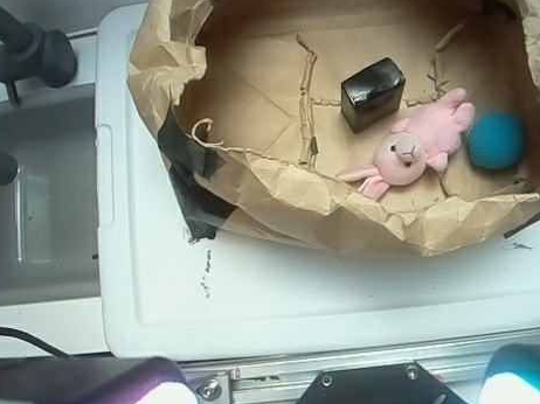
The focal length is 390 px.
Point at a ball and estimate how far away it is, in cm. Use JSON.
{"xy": [497, 139], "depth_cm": 26.5}
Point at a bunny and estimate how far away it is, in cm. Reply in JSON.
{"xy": [409, 152], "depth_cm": 26.4}
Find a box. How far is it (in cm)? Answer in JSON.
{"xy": [371, 92], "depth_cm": 26.1}
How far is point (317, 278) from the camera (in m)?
0.282
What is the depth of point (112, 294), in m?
0.287
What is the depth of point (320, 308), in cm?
28.1
